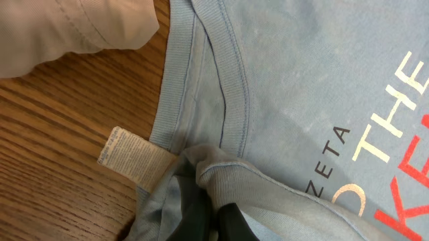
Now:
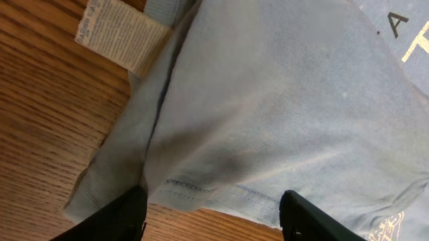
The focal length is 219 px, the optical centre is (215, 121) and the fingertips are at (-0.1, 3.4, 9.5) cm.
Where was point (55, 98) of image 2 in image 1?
[76, 205]
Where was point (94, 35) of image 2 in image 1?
[112, 157]
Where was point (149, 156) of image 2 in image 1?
out of view
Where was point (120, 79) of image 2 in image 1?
[128, 188]
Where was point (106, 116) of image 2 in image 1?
[114, 217]
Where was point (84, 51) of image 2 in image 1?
[102, 169]
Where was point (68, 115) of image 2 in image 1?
[83, 218]
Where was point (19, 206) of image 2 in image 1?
out of view
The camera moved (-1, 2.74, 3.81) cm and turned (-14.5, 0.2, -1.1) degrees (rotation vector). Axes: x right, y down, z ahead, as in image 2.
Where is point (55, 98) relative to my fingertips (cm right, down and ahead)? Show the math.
Match in image 1: (76, 205)
Lens distortion: small
Without the rotation = (76, 205) rotated by (14.5, -0.2, 1.1) degrees = (82, 144)
Parallax in y = 144 - 98 = 46 px
Pixels from centre = 144 - 121 = 23 px
Depth = (focal length * move down - pixels from centre * move ahead) / parallax = (219 * 2.74 - 23 * 3.81) / 46 = (600.06 - 87.63) / 46 = 512.43 / 46 = 11.1 cm
Right of the camera = (x - centre x) * depth / focal length = (55 - 215) * 11.1 / 219 = -8.1 cm
Down from the camera = (y - centre y) * depth / focal length = (98 - 121) * 11.1 / 219 = -1.2 cm
Offset = (right, down, depth) - fingertips = (-8.1, -1.2, 11.1) - (-0.1, 3.4, 9.5) = (-8.0, -4.6, 1.6) cm
Between the fingers? no
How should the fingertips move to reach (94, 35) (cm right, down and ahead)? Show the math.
Match in image 1: (112, 157)
Lens distortion: small
Without the rotation = (112, 157) rotated by (14.5, -0.2, 1.1) degrees = (112, 99)
Parallax in y = 99 - 35 = 64 px
Pixels from centre = 99 - 121 = -22 px
Depth = (focal length * move down - pixels from centre * move ahead) / parallax = (219 * 2.74 - (-22) * 3.81) / 64 = (600.06 - (-83.82)) / 64 = 683.88 / 64 = 10.7 cm
Right of the camera = (x - centre x) * depth / focal length = (94 - 215) * 10.7 / 219 = -5.9 cm
Down from the camera = (y - centre y) * depth / focal length = (35 - 121) * 10.7 / 219 = -4.2 cm
Offset = (right, down, depth) - fingertips = (-5.9, -4.2, 10.7) - (-0.1, 3.4, 9.5) = (-5.8, -7.6, 1.2) cm
Between the fingers? no
